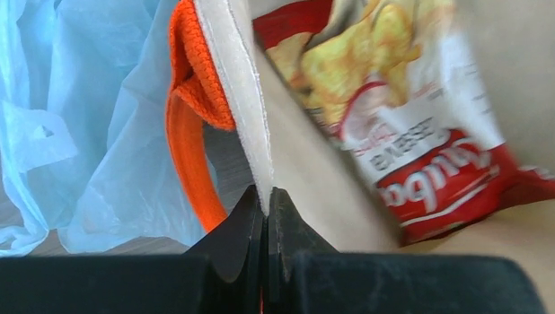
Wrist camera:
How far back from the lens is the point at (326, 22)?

28.3 cm, roughly.

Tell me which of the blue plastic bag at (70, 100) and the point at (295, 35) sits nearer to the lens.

The blue plastic bag at (70, 100), I think.

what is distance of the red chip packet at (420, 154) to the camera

Close to 28.7 cm.

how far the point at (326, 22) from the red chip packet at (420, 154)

I'd say 11.9 cm.

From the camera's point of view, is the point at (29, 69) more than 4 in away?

Yes.

